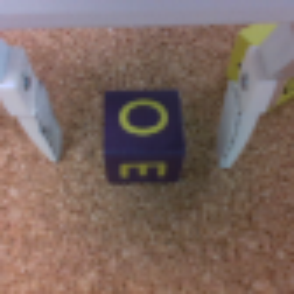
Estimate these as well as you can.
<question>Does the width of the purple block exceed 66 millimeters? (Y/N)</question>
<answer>N</answer>
